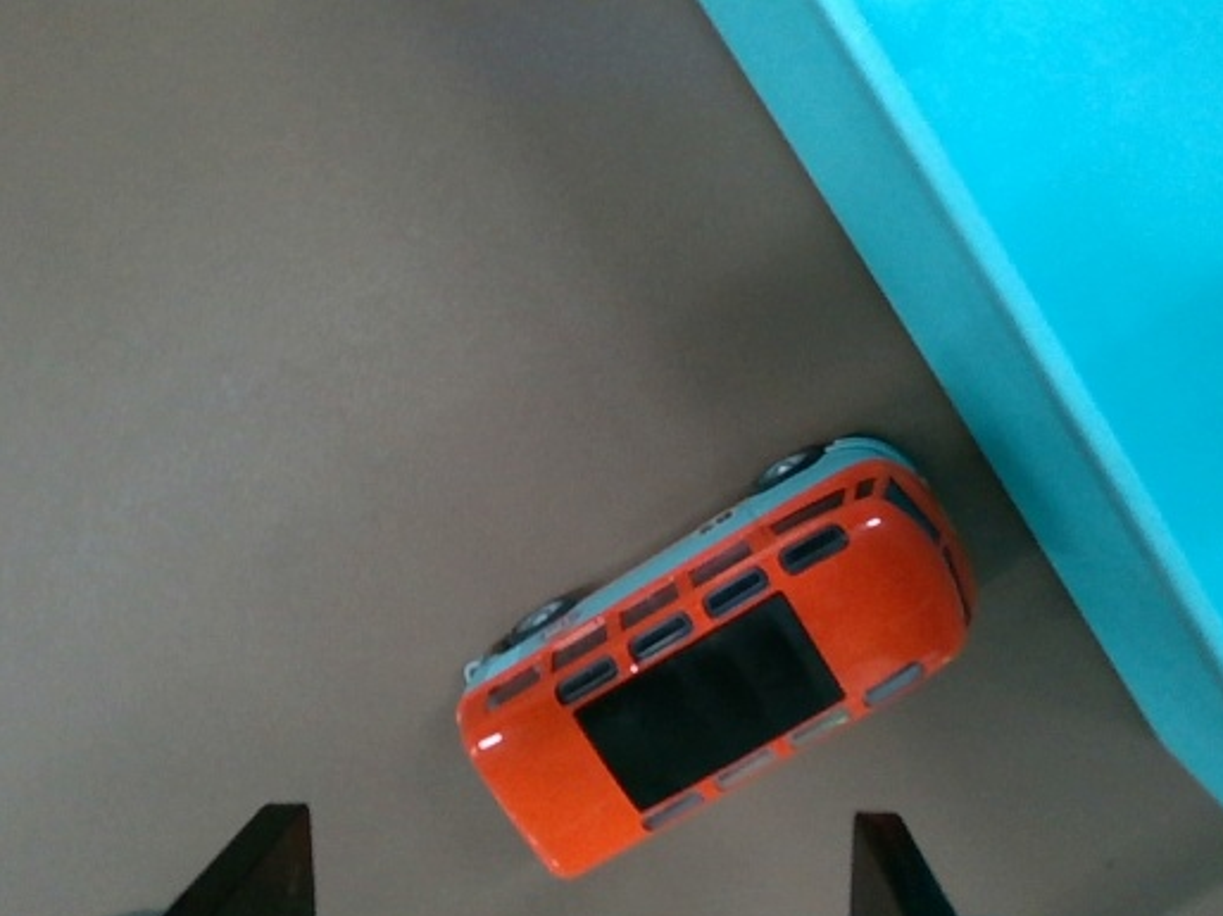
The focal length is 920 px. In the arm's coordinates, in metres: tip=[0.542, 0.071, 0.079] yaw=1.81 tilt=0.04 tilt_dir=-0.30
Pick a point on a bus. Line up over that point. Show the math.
Bus: at (717, 688)
Where the gripper would land: (600, 760)
Error right in the image ≈ 0.024 m
Error up in the image ≈ 0.016 m
Image right, in the arm's axes = (cos(yaw), sin(yaw)) = (cos(1.81), sin(1.81)) = (-0.237, 0.972)
Image up, in the arm's axes = (-sin(yaw), cos(yaw)) = (-0.972, -0.237)
Move = error right * image right + error up * image up = 0.024 * (-0.237, 0.972) + 0.016 * (-0.972, -0.237) = (-0.021, 0.020) m
Target = tip + move = (0.542, 0.071) + (-0.021, 0.020) = (0.521, 0.091) m
Length of the move = sqrt((-0.021)^2 + 0.020^2) = 0.029 m
Lined up already (within 0.02 m)? 0.029 >= 0.02, so no
